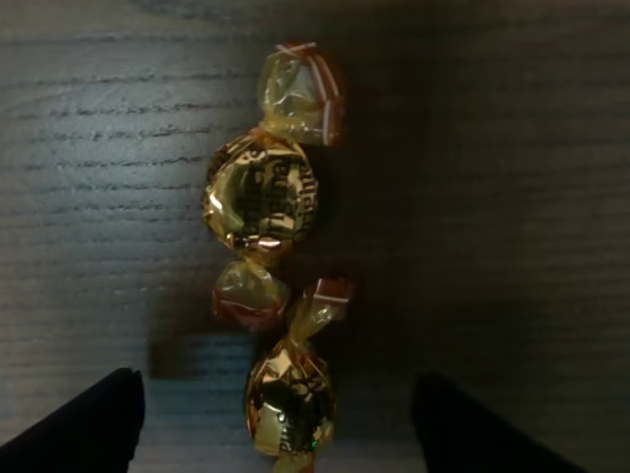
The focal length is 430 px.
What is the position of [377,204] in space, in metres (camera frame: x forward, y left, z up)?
(0.094, -0.013, 0.007)

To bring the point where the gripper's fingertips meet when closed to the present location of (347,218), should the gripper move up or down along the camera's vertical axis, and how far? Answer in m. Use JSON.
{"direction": "up", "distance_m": 0.035}

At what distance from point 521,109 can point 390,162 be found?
0.028m

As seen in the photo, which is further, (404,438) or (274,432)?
(404,438)

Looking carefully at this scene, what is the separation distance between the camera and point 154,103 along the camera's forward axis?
86mm

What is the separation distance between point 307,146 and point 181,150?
1.04 inches

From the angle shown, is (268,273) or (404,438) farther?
(404,438)

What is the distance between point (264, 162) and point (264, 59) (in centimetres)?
2.3

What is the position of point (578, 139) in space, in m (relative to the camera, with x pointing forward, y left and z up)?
(0.093, -0.055, 0.020)

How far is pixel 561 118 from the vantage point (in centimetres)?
9.2

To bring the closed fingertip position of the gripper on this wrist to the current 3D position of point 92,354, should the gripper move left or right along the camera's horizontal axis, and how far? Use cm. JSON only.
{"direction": "left", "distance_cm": 4.6}

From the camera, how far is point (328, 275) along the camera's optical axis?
9.7 cm

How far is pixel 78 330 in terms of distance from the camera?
3.78 inches

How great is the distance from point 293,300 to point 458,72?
2.31 inches

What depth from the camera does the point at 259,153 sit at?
0.078 metres

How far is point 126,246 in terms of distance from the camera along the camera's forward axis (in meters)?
0.092

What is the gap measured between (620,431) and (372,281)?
0.074 meters

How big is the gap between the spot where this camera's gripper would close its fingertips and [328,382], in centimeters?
1.4

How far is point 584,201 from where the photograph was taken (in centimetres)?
9.6

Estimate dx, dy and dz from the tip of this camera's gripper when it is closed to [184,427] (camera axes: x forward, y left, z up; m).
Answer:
(0.004, 0.025, -0.016)

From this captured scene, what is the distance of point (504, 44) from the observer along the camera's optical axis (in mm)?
88

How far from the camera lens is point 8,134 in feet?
0.280

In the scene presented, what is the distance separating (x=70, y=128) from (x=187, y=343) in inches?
2.11

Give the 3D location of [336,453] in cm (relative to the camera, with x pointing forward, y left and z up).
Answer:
(10.7, -0.5, -5.4)
